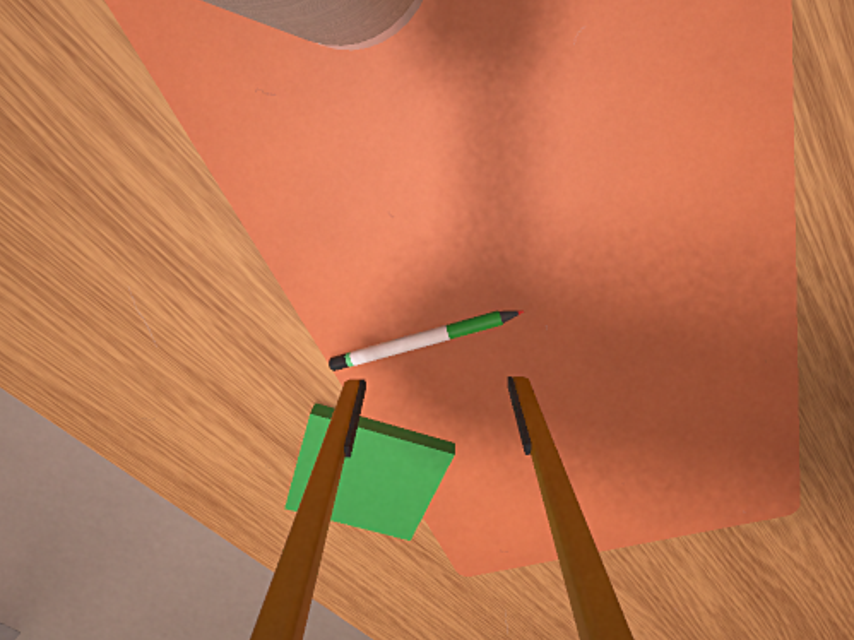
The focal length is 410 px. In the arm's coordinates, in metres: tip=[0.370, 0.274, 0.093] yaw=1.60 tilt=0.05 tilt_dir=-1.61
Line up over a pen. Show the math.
Pen: at (421, 339)
Where the gripper would land: (439, 339)
Error right in the image ~ -0.008 m
Error up in the image ~ 0.004 m
Image right, in the arm's axes = (cos(yaw), sin(yaw)) = (cos(1.60), sin(1.60)) = (-0.029, 1.000)
Image up, in the arm's axes = (-sin(yaw), cos(yaw)) = (-1.000, -0.029)
Move = error right * image right + error up * image up = -0.008 * (-0.029, 1.000) + 0.004 * (-1.000, -0.029) = (-0.004, -0.008) m
Goal = tip + move = (0.370, 0.274) + (-0.004, -0.008) = (0.366, 0.266) m
Length of the move = sqrt((-0.004)**2 + (-0.008)**2) = 0.009 m
Lined up already (within 0.02 m)? 0.009 < 0.02, so yes
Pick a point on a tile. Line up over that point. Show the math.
Tile: at (377, 474)
Where the gripper would land: (439, 339)
Error right in the image ~ -0.035 m
Error up in the image ~ -0.084 m
Image right, in the arm's axes = (cos(yaw), sin(yaw)) = (cos(1.60), sin(1.60)) = (-0.029, 1.000)
Image up, in the arm's axes = (-sin(yaw), cos(yaw)) = (-1.000, -0.029)
Move = error right * image right + error up * image up = -0.035 * (-0.029, 1.000) + (-0.084) * (-1.000, -0.029) = (0.085, -0.033) m
Goal = tip + move = (0.370, 0.274) + (0.085, -0.033) = (0.455, 0.241) m
Length of the move = sqrt(0.085**2 + (-0.033)**2) = 0.091 m
Lined up already (within 0.02 m)? 0.091 >= 0.02, so no
